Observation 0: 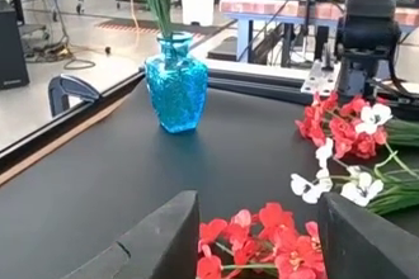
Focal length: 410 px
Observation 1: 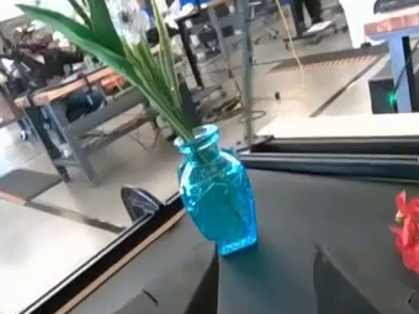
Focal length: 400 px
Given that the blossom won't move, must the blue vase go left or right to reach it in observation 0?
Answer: right
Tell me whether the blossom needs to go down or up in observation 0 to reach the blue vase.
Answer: up
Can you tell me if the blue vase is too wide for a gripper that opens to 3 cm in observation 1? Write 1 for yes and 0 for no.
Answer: 1
